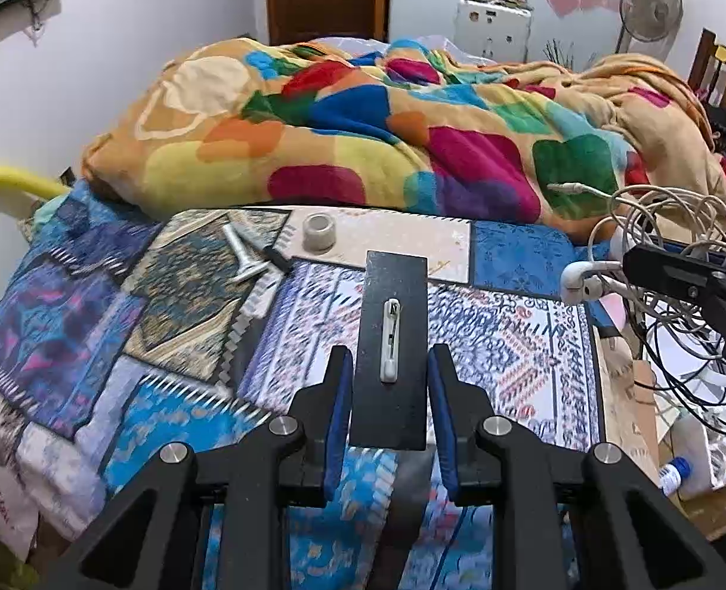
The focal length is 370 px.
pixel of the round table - Not found
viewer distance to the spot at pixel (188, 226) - 44 centimeters
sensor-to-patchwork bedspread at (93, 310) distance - 34 centimeters
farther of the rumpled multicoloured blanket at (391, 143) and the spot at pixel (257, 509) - The rumpled multicoloured blanket at (391, 143)
